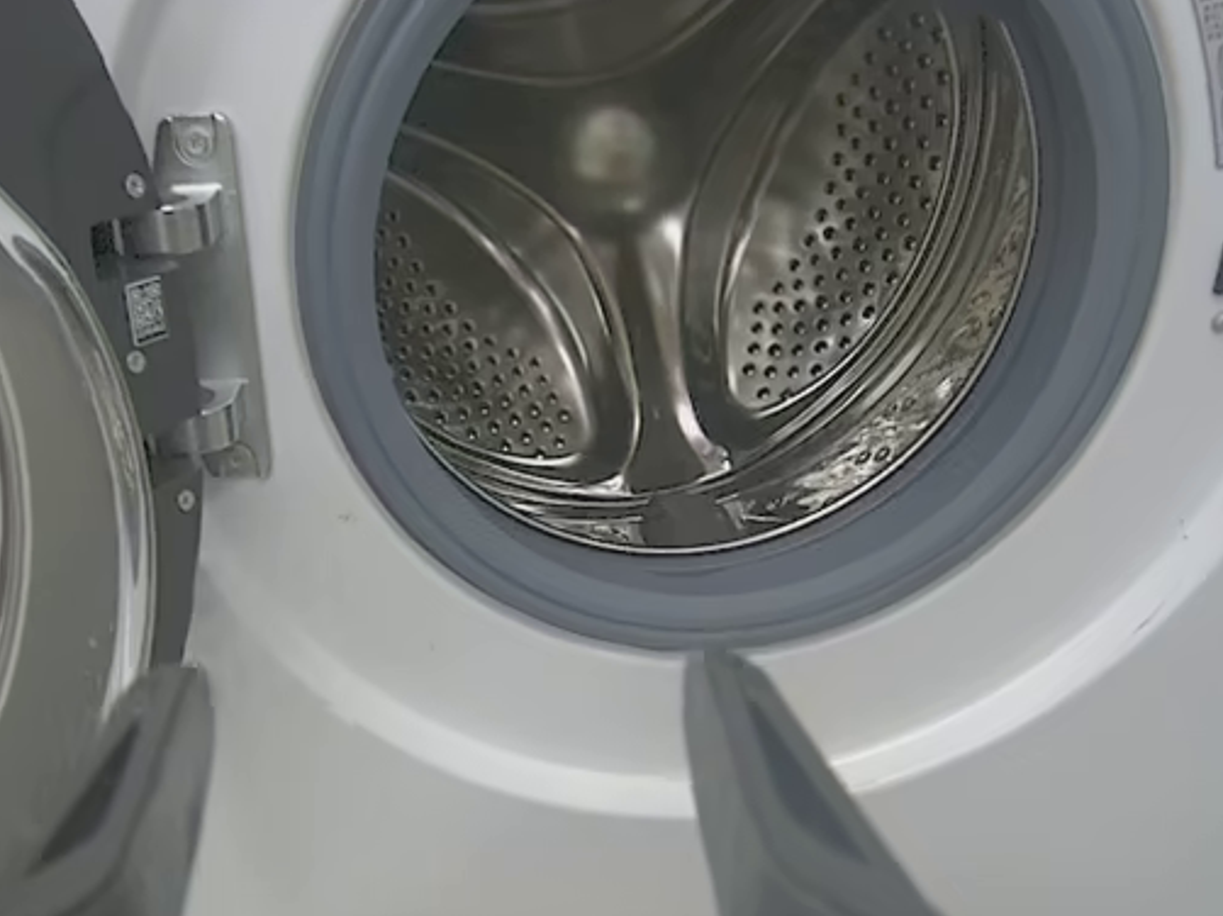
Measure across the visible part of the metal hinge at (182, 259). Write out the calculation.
Physical size ≈ 12.8 cm
Edges: (169, 117), (203, 467)
Apparent size = sqrt((203 - 169)^2 + (467 - 117)^2) = 352 px
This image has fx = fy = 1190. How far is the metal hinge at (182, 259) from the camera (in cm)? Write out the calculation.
Depth = focal length * physical size / apparent size = 1190 * 12.8 / 352 = 43.3 cm
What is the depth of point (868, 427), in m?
0.545
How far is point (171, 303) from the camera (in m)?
0.419
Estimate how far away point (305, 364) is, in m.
0.481
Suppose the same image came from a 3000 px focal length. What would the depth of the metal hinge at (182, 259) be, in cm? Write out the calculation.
Depth = focal length * physical size / apparent size = 3000 * 12.8 / 352 = 109.1 cm
